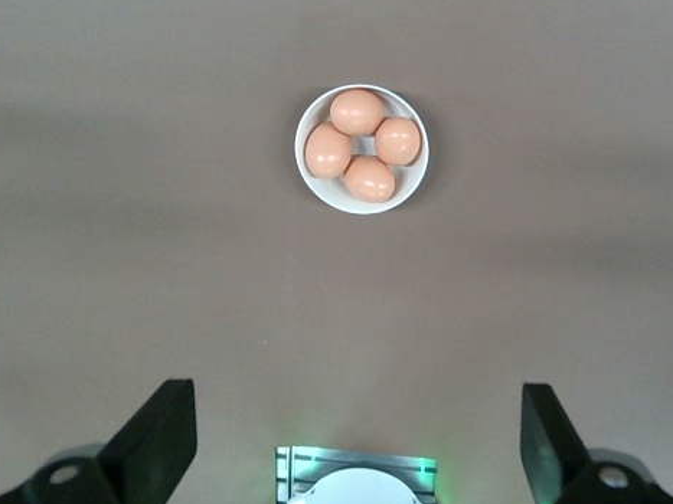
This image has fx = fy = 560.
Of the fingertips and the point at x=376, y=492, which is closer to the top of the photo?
The fingertips are nearer the top of the photo than the point at x=376, y=492.
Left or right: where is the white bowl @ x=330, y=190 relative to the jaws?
Left.
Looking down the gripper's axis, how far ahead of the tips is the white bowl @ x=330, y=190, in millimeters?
356 mm along the approach axis.
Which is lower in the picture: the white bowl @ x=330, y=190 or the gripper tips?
In the picture, the gripper tips appear lower than the white bowl @ x=330, y=190.
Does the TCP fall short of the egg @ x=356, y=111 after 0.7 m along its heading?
No
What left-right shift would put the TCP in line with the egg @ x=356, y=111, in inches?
Probably 0.9 in to the left.
